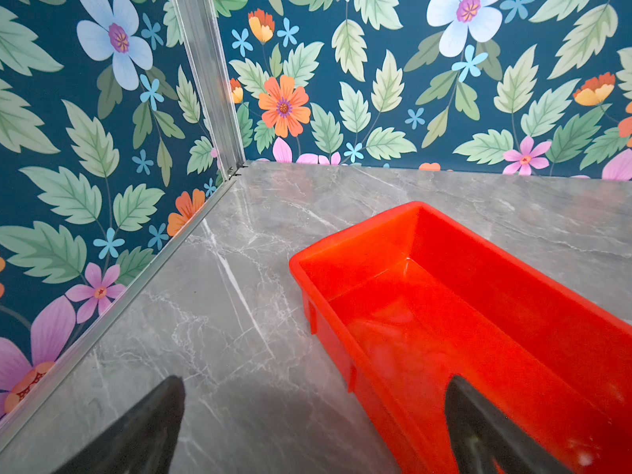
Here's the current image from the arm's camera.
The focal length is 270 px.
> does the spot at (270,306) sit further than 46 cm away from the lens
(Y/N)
N
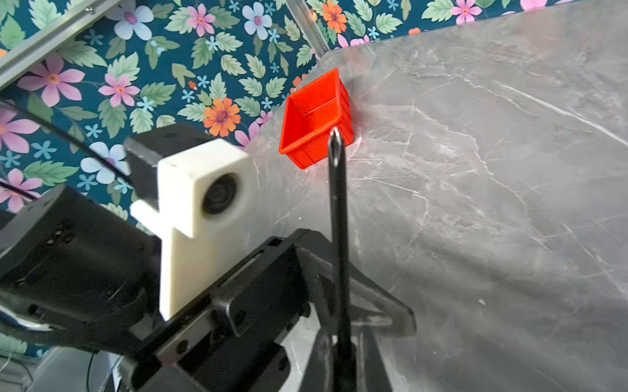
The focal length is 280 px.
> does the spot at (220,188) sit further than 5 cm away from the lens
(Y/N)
Y
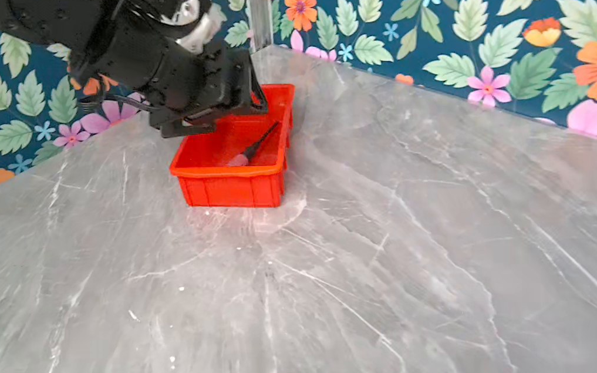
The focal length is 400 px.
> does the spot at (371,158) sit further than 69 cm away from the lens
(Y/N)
N
